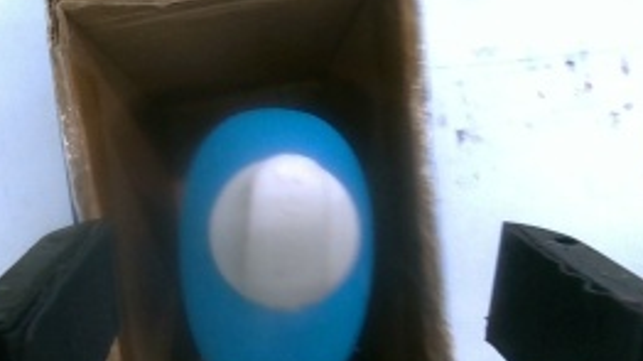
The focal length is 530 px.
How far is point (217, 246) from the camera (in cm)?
11.9
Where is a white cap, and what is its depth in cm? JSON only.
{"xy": [283, 217], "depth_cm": 11.2}
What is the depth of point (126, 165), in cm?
19.4
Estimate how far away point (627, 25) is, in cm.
30.5
